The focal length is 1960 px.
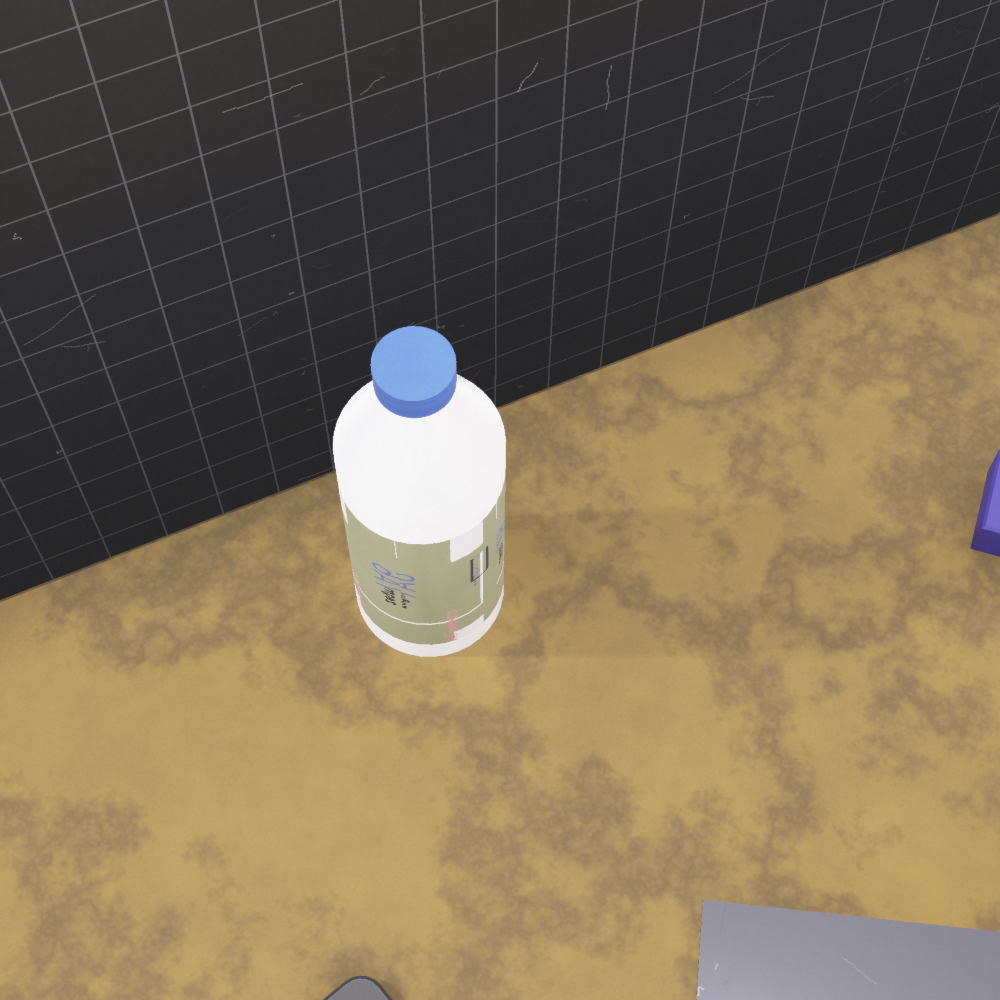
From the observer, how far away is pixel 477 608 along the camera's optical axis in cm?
82.8

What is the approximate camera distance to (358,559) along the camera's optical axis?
79.5 centimetres

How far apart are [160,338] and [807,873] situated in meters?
0.400

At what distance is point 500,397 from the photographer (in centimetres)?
116.7

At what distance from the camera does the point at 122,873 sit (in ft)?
2.682

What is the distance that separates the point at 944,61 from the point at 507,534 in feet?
1.233

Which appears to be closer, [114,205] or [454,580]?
[454,580]

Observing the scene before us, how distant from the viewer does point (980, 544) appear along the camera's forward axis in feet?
2.866

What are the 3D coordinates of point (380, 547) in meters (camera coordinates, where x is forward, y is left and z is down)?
(0.760, 0.046, 0.018)

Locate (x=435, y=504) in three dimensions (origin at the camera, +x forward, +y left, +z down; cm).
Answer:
(72.4, 2.4, 0.2)

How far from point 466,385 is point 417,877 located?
220 millimetres

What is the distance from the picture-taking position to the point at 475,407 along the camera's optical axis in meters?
0.723

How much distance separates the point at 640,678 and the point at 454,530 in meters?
0.152

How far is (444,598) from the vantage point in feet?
2.624

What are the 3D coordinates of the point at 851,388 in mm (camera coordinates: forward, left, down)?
(916, -164, -52)

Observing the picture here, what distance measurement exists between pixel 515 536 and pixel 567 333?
274 mm

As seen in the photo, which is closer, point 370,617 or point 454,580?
point 454,580

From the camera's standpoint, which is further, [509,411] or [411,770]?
[509,411]

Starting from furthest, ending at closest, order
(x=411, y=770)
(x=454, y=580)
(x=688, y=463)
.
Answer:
(x=688, y=463) → (x=411, y=770) → (x=454, y=580)

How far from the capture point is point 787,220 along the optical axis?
1.124 meters

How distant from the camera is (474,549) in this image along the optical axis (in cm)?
77.0

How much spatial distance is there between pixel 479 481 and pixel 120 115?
0.221 metres

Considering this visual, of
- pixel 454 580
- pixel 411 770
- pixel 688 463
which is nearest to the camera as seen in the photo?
pixel 454 580
